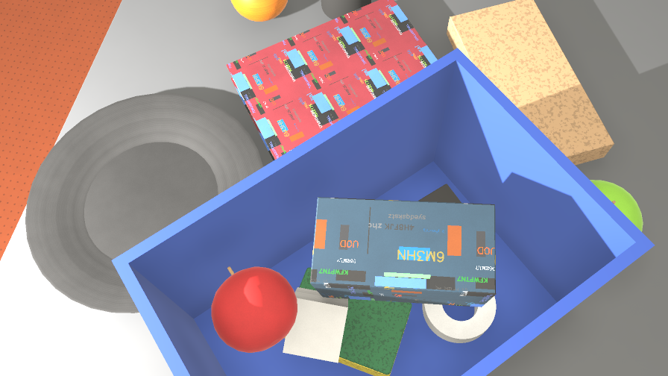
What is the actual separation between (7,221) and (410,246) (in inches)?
57.13

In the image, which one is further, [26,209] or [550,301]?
[26,209]

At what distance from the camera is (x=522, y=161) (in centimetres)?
45.0

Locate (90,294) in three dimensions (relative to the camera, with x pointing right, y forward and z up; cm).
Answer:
(-22.6, 54.5, -9.9)

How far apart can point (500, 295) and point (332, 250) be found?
0.703 feet

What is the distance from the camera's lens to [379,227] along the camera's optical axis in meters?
0.406

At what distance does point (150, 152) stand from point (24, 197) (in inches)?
44.54

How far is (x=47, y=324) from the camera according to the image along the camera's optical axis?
553 millimetres

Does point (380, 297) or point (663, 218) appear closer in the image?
point (380, 297)

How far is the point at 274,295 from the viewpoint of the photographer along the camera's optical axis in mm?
409

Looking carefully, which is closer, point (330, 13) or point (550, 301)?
point (550, 301)

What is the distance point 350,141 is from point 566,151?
9.66 inches

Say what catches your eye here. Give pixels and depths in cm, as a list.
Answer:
- box (405, 251): 39.9 cm
- book (327, 73): 62.9 cm
- plate (128, 187): 60.6 cm

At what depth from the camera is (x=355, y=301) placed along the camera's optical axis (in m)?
0.505

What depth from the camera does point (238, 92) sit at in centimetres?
65.4

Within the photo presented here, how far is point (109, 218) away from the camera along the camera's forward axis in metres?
0.592

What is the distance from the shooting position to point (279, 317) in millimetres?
408

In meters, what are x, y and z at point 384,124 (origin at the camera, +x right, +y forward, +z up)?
(0.040, 0.466, 0.050)
